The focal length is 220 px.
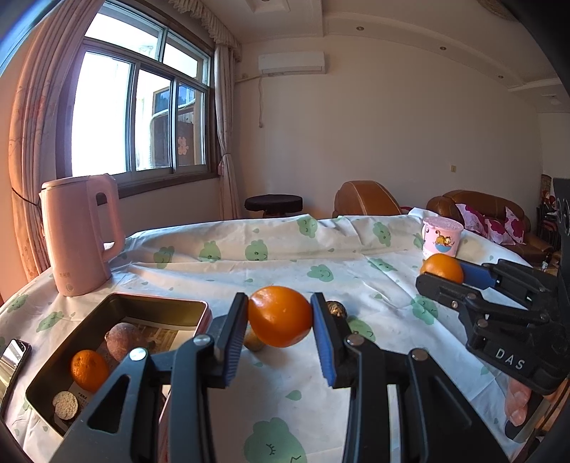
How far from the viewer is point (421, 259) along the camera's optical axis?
405 millimetres

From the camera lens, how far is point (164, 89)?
4.401ft

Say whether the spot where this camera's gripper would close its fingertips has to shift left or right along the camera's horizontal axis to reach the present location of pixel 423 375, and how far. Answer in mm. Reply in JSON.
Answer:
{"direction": "right", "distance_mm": 49}

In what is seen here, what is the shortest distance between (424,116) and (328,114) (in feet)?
4.08

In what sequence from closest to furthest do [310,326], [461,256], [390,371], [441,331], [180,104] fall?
[390,371] < [310,326] < [441,331] < [461,256] < [180,104]

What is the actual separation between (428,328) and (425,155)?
8.888ft

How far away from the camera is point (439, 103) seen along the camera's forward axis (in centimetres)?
175.4

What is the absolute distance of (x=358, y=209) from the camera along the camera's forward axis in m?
1.39

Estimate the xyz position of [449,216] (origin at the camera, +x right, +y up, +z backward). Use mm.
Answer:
(1880, 300, -1850)

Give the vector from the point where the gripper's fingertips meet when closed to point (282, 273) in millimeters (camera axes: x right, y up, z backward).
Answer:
(7, -17, -243)

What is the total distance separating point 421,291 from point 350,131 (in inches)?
99.60

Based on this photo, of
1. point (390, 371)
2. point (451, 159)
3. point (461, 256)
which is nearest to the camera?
point (390, 371)

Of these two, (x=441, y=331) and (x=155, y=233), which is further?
(x=155, y=233)

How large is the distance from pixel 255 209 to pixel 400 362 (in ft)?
6.83

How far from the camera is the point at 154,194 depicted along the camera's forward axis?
1353 mm

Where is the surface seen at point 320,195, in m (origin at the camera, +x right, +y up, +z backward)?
(0.489, 0.567, -2.495)

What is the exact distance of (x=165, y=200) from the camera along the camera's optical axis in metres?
1.49

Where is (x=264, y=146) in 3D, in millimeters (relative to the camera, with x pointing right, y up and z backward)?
(-172, 1159, -2414)

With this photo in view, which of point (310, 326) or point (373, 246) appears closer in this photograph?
point (310, 326)

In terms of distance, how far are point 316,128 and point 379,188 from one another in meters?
1.28

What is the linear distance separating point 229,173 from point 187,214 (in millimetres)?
760

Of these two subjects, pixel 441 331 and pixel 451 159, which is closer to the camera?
pixel 441 331

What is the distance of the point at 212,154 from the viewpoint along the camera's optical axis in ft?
7.08

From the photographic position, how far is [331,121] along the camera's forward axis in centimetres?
217.0

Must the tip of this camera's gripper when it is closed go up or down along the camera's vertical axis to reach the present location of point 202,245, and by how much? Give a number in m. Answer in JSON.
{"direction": "up", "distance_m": 0.031}

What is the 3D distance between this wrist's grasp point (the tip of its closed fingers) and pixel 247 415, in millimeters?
109

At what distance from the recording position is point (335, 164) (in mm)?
2339
